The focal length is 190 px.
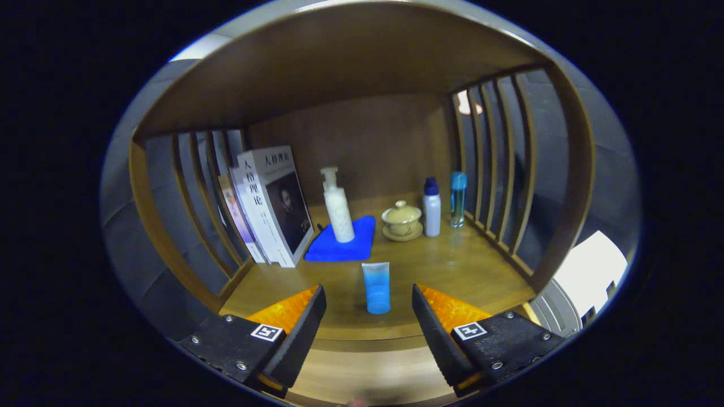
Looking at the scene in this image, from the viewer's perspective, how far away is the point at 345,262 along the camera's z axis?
1.124ft

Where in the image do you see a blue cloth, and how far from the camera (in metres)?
[342, 249], 0.360 metres

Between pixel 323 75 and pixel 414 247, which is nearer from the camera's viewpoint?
pixel 323 75

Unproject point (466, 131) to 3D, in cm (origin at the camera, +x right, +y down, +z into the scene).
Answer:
(22.7, -20.5, 33.8)

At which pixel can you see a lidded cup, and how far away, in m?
[401,219], 0.360 m

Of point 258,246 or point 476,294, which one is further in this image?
point 258,246

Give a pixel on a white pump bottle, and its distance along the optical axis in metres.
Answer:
[337, 207], 0.364 metres

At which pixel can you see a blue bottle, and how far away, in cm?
(457,199), 36.2 cm

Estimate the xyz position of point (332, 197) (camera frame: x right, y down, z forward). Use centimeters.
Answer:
(-6.4, -3.0, 35.8)

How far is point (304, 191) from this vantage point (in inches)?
17.73

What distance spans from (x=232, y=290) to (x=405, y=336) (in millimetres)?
330

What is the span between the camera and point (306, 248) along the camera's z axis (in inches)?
16.30

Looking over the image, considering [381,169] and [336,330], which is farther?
[381,169]

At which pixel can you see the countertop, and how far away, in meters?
(452, 266), 0.278 meters

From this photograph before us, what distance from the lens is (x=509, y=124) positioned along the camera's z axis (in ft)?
0.594

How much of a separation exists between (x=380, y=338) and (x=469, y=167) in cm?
41.6

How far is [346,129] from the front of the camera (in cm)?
38.2

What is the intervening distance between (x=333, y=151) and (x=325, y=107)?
0.124 m

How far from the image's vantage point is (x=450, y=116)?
13.86 inches

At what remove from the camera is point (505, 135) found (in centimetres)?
19.7

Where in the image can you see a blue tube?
(376, 287)

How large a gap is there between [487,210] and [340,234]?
30.2 centimetres

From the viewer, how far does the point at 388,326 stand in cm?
19.2
